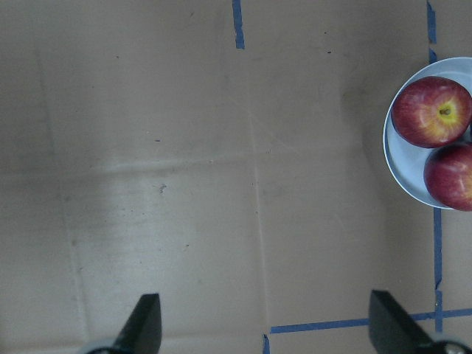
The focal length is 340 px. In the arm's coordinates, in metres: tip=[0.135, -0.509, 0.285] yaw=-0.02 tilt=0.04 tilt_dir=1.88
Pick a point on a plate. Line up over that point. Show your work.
Plate: at (401, 172)
Spot straight below the gripper: (250, 209)
Gap right in the picture ≈ 0.189 m
Gap up in the picture ≈ 0.044 m
Picture right, in the arm's axes = (cos(yaw), sin(yaw)) = (cos(-0.02), sin(-0.02)) = (1.000, -0.020)
Picture up, in the arm's axes = (-sin(yaw), cos(yaw)) = (0.020, 1.000)
Move = gap right · picture right + gap up · picture up = 0.189 · (1.000, -0.020) + 0.044 · (0.020, 1.000) = (0.190, 0.040) m
New position = tip + move = (0.135, -0.509) + (0.190, 0.040) = (0.325, -0.469) m
Distance to move = √(0.190² + 0.040²) = 0.194 m
Lined up already (within 0.02 m)? 0.194 ≥ 0.02, so no
